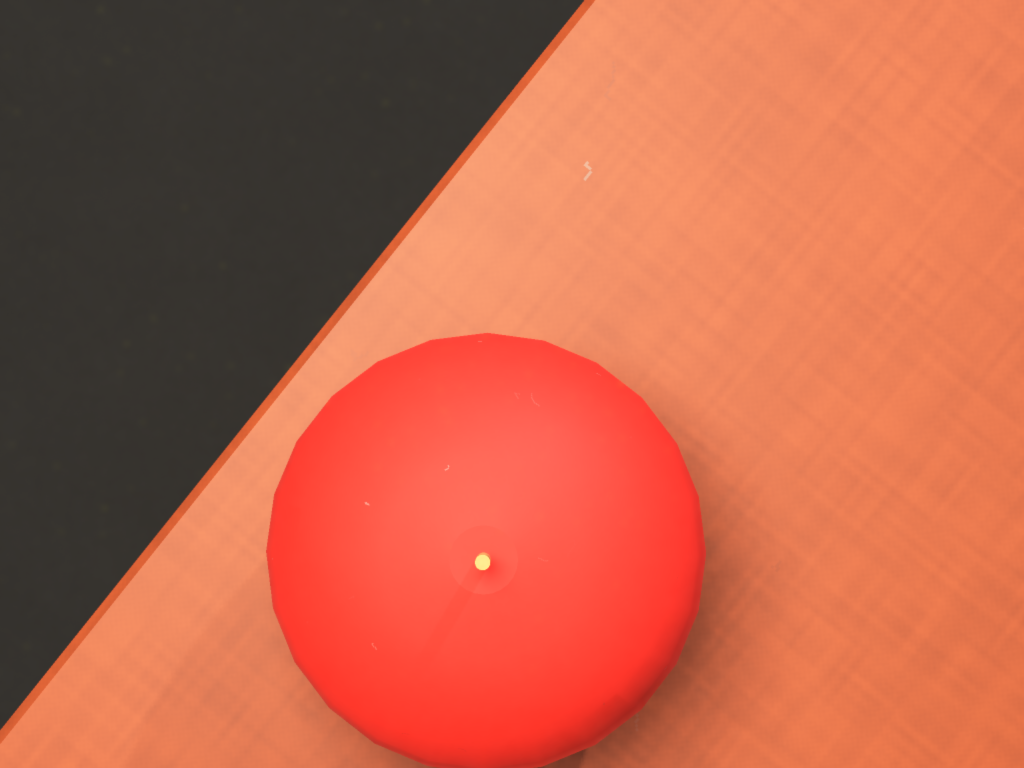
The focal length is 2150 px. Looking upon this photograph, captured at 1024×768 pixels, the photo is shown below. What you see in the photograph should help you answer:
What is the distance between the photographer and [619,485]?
1.222 ft

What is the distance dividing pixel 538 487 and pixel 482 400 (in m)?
0.019

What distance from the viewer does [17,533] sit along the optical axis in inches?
49.59

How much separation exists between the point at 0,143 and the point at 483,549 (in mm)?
966

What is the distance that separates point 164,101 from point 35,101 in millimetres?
76

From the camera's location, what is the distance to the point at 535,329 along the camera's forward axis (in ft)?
1.447

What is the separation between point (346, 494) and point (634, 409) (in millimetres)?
55

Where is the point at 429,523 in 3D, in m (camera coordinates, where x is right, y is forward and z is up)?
(-0.014, 0.366, -0.024)

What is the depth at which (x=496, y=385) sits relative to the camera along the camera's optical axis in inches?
14.83

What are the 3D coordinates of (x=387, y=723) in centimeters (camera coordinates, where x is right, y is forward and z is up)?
(-2.2, 37.9, -6.0)

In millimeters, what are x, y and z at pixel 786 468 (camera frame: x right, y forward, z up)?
(56, 440, -17)

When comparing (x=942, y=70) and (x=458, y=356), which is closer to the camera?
(x=458, y=356)

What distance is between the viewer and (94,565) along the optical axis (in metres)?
1.259

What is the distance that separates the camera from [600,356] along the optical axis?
44.1 cm

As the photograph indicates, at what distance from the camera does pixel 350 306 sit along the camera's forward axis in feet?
1.448

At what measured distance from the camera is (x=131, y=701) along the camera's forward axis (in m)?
0.438

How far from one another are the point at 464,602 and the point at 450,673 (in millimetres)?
13

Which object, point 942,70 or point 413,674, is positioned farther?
point 942,70

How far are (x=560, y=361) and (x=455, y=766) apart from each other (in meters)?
0.076

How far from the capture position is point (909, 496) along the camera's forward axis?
17.30 inches

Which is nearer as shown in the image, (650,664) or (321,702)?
(650,664)
